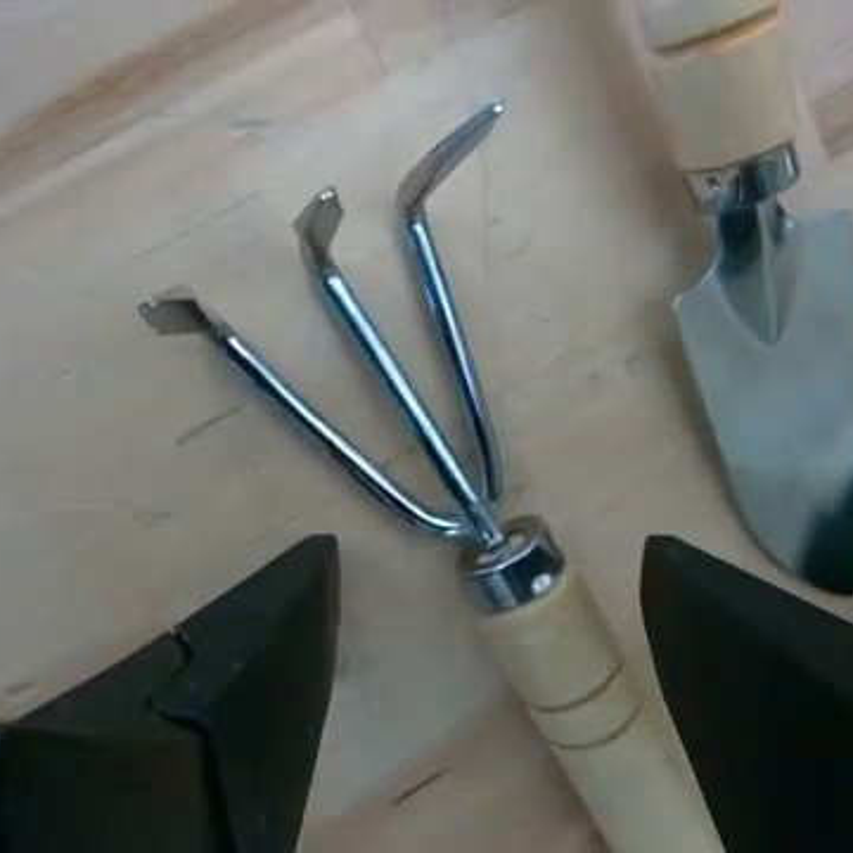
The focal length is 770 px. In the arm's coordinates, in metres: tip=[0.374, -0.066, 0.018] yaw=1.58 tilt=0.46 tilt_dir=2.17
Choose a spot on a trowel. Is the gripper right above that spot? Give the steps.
Trowel: at (785, 377)
Spot straight below the gripper: (494, 567)
Offset right in the image ≈ 0.055 m
Offset up in the image ≈ 0.025 m
Image right, in the arm's axes = (cos(yaw), sin(yaw)) = (cos(1.58), sin(1.58)) = (-0.009, 1.000)
Image up, in the arm's axes = (-sin(yaw), cos(yaw)) = (-1.000, -0.009)
Move = offset right × image right + offset up × image up = 0.055 × (-0.009, 1.000) + 0.025 × (-1.000, -0.009) = (-0.025, 0.055) m
New position = tip + move = (0.374, -0.066) + (-0.025, 0.055) = (0.349, -0.011) m
Distance to move = √((-0.025)² + 0.055²) = 0.060 m
Lined up (within 0.02 m)? 0.060 ≥ 0.02, so no
